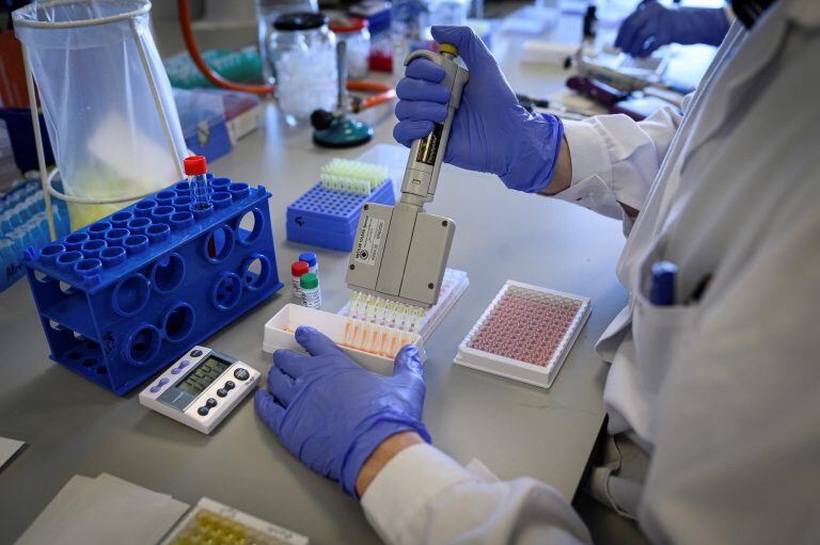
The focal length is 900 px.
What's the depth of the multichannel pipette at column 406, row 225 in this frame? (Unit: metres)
0.719m
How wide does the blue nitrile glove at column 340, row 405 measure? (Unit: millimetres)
125mm
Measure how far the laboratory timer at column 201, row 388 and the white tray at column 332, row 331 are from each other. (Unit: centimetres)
11.8cm
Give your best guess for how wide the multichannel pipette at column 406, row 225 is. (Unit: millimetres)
74mm
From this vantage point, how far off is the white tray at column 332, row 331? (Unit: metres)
0.760m
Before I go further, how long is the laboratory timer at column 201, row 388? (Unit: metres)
0.096m
